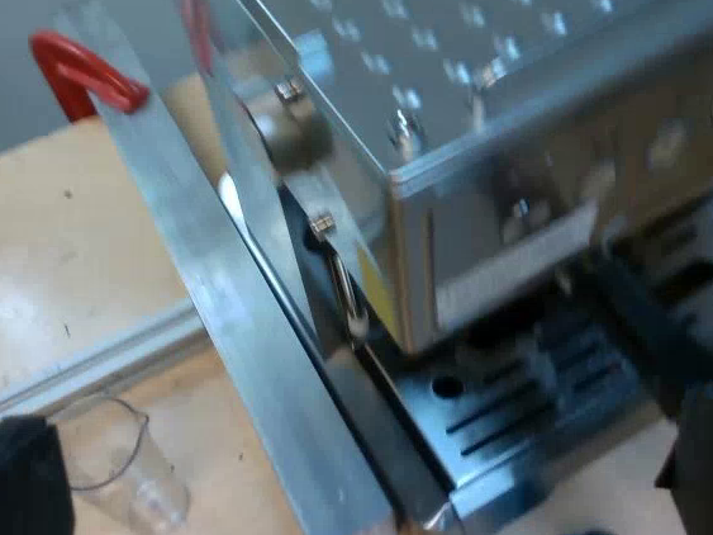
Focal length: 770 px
larger camera distance the espresso machine @ column 479, row 91 or the tabletop @ column 23, row 269: The tabletop
the surface at column 234, row 261 camera distance: 54.4 centimetres
camera-to-surface at column 511, row 285 distance: 29.3 centimetres
the surface at column 117, row 497 range from camera: 42.5 centimetres
